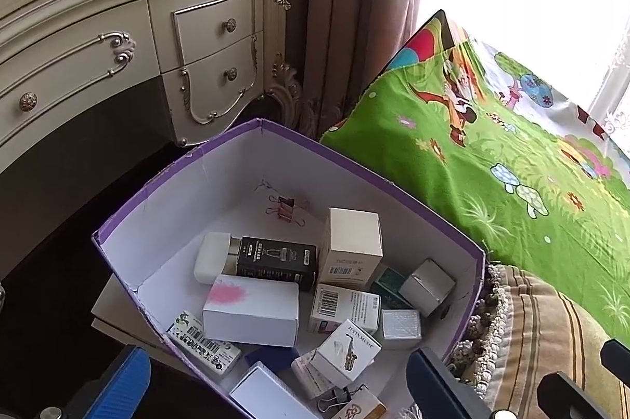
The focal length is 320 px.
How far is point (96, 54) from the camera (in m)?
0.351
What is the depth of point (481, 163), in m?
0.340
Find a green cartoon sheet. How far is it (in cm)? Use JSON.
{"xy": [463, 125], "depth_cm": 39.3}
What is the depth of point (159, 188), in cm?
30.9
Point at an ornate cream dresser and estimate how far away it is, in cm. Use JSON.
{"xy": [200, 25], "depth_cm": 43.3}
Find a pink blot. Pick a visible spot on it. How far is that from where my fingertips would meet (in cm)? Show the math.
Where the fingertips would meet: at (275, 339), depth ≈ 13.1 cm
Pink blot: at (223, 292), depth ≈ 31.0 cm
Forward = object depth - fingertip depth = 31.0 - 13.1 = 17.9 cm
Right of the fingertips ≈ -5.1 cm
Down from the fingertips ≈ 0.0 cm
Distance = √(forward² + right² + down²) = √(17.9² + (-5.1)² + 0.0²) = 18.6 cm
